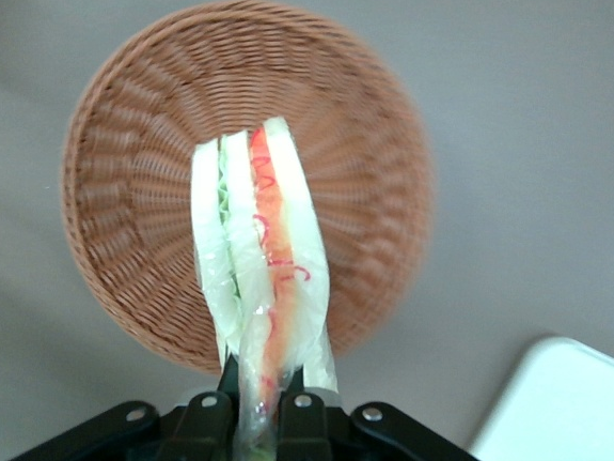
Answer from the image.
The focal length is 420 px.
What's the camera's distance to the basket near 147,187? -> The distance between the camera and the basket near 147,187 comes out to 369 millimeters.
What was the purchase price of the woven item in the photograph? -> The image cannot tell.
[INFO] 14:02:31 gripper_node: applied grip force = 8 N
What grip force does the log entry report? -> The log entry reports a grip force of 8 N.
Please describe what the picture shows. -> A black gripper holds a plastic-wrapped sandwich above a round brown wicker basket on a grey surface, with part of a white object visible at the lower right.
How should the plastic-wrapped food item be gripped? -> Gently, to avoid crushing it.
